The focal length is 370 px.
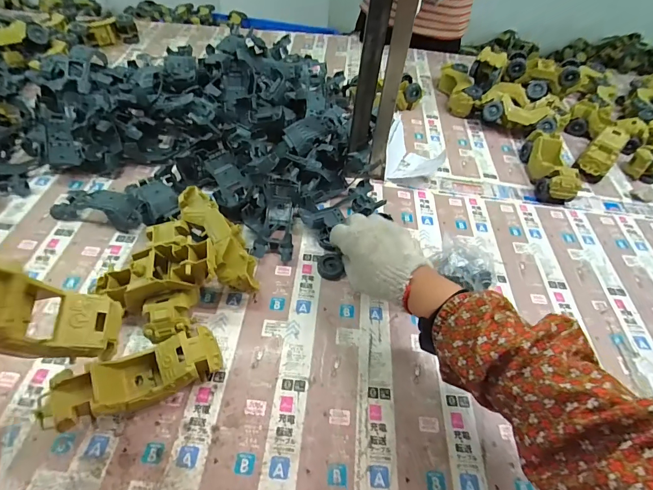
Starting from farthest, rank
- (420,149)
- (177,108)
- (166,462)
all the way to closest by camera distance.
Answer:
1. (420,149)
2. (177,108)
3. (166,462)

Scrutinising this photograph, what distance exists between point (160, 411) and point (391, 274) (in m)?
0.300

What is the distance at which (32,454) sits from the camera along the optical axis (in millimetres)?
374

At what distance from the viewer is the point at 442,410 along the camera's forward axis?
0.431m

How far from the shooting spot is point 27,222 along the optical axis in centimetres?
57.3

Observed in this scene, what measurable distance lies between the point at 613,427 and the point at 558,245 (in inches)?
16.32

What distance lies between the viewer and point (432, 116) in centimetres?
83.0

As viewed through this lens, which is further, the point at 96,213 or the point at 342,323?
the point at 96,213

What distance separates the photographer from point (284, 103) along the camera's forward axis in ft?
2.430

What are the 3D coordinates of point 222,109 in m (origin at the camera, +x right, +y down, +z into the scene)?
(-0.189, -0.246, 0.666)

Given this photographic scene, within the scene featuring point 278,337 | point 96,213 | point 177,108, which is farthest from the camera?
point 177,108

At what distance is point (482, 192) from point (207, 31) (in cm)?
87.4

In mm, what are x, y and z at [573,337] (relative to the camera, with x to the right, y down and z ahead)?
(212, 79, 314)

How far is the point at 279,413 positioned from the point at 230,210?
0.302 m

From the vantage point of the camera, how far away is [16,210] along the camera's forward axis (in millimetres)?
584

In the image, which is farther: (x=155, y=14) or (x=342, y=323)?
(x=155, y=14)

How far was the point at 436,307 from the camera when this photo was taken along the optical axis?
14.82 inches

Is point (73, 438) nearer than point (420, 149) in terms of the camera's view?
Yes

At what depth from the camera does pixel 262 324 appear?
480mm

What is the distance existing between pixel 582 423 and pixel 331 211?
430 mm

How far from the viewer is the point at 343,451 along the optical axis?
1.288ft

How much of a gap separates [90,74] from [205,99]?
24.6 centimetres

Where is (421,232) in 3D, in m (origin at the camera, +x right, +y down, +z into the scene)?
(0.155, -0.021, 0.602)
